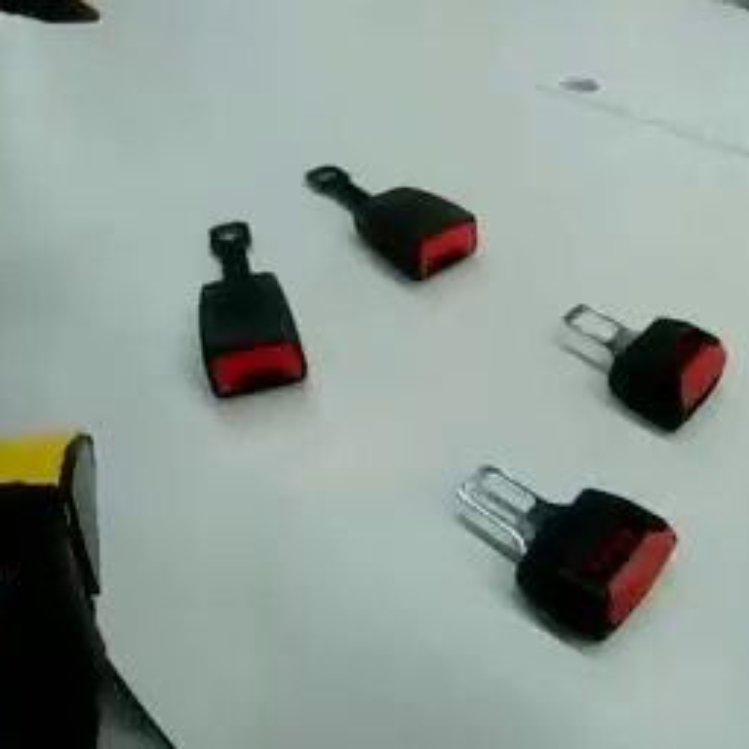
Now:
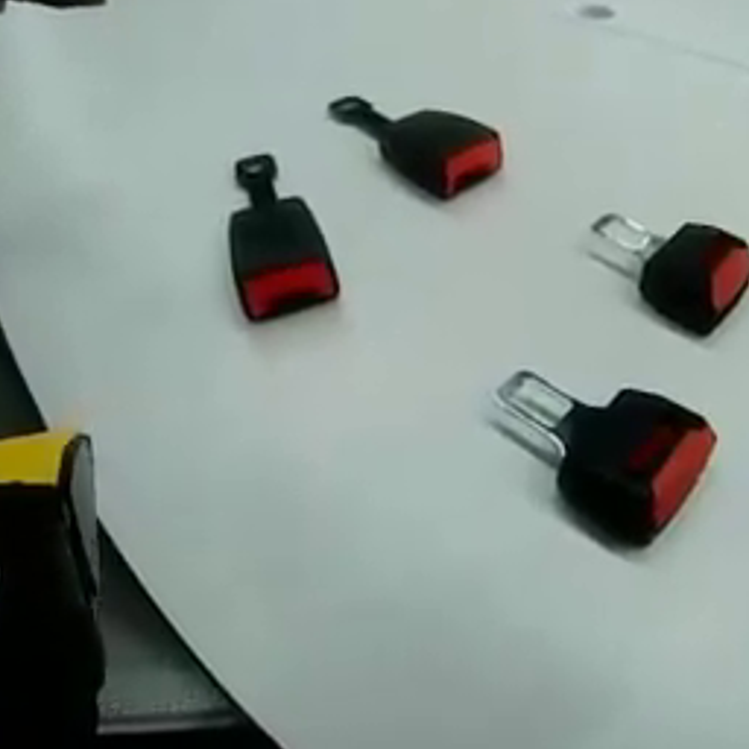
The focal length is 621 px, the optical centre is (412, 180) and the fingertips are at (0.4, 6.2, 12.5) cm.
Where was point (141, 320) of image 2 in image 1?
[111, 384]
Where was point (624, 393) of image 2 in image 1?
[586, 493]
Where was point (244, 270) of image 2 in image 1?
[212, 345]
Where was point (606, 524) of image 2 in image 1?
[563, 621]
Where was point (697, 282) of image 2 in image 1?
[667, 380]
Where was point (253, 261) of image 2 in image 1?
[221, 337]
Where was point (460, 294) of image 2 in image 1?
[429, 382]
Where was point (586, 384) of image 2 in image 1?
[549, 483]
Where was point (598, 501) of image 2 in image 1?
[556, 599]
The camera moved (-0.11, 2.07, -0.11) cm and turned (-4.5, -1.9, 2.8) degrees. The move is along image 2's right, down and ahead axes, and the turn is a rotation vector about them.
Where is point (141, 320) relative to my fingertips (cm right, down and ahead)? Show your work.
Same point in image 1: (111, 384)
Lens distortion: too large to triangulate
Depth ~ 32.4 cm
Right of the camera ~ -15.5 cm
Down from the camera ~ 8.0 cm
Offset = (right, down, depth) - fingertips = (-15.5, 8.0, 32.4) - (0.4, 6.2, 12.5) = (-15.9, 1.8, 19.9) cm
Between the fingers? no
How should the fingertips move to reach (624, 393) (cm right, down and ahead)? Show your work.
Same point in image 1: (586, 493)
Lens distortion: too large to triangulate
Depth ~ 23.6 cm
Right of the camera ~ 8.8 cm
Down from the camera ~ 8.8 cm
Offset = (right, down, depth) - fingertips = (8.8, 8.8, 23.6) - (0.4, 6.2, 12.5) = (8.4, 2.6, 11.1) cm
Between the fingers? no
